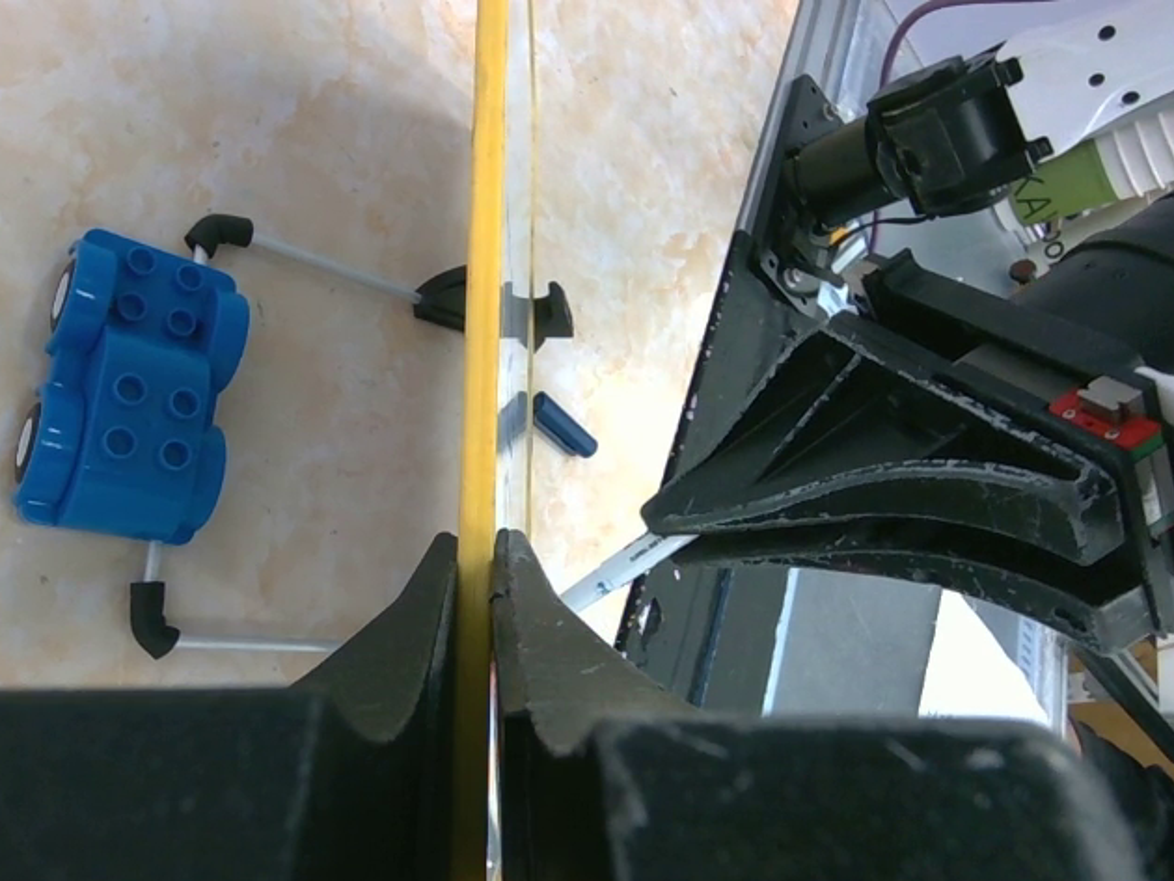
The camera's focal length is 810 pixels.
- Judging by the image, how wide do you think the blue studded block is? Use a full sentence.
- In reality, the blue studded block is 51 millimetres wide.
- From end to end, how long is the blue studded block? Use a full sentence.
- A ruler laid along the blue studded block would read about 95 millimetres.
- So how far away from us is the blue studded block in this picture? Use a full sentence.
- The distance between the camera and the blue studded block comes out to 230 millimetres.
